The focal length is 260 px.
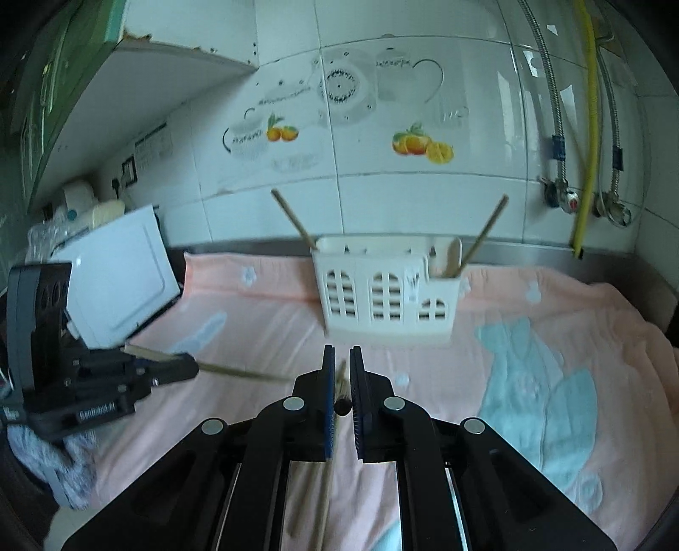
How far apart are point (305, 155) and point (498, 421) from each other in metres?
0.49

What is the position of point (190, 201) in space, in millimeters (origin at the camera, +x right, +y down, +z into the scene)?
(-359, -212, 536)

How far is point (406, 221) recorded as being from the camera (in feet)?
1.41

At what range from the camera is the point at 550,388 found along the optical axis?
23.5 centimetres

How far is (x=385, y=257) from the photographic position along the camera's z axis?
0.30 m

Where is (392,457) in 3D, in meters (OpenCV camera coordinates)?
(0.016, 0.051, 0.065)

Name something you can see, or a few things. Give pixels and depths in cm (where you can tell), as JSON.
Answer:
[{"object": "yellow hose", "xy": [593, 148]}, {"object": "white house-shaped utensil holder", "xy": [384, 292], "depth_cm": 32.6}, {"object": "white appliance", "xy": [114, 276], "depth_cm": 40.2}]

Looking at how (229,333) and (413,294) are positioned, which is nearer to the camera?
(413,294)

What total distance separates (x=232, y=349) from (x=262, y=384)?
104 mm

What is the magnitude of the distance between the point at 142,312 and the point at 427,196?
637 millimetres

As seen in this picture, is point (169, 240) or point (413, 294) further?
point (169, 240)

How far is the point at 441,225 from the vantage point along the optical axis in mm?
412

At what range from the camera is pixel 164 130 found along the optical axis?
45.0 centimetres

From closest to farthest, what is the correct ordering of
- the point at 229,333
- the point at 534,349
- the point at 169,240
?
the point at 534,349 < the point at 229,333 < the point at 169,240

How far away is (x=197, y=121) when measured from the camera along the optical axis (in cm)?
42.4

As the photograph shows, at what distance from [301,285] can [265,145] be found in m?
0.28

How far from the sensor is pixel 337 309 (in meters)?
0.37

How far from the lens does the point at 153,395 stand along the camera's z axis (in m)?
0.30
